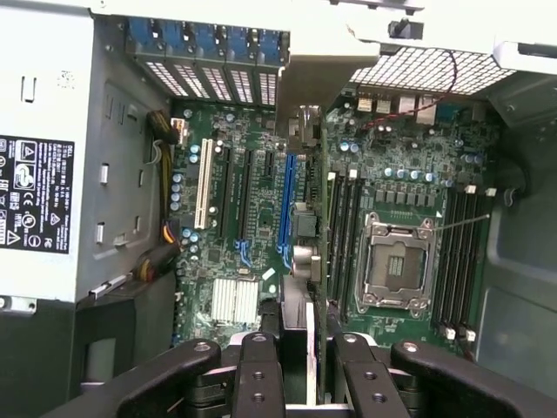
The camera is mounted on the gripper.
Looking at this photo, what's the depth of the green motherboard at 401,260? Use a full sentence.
From where the picture was taken, the green motherboard at 401,260 is about 34 centimeters away.

